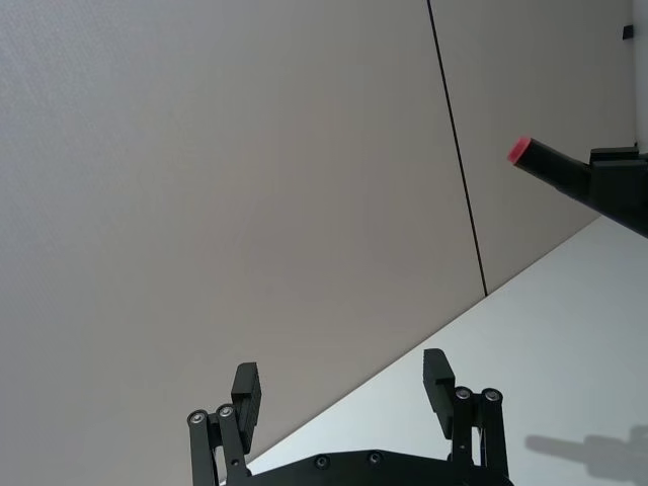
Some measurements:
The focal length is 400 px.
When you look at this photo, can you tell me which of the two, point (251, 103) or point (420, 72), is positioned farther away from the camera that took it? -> Point (420, 72).
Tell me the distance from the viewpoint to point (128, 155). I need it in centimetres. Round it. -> 29 cm.
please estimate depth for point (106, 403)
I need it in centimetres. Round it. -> 30 cm.
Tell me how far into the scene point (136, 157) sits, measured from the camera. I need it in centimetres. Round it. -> 29 cm.
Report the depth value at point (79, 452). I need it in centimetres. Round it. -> 30 cm.
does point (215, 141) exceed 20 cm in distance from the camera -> Yes.
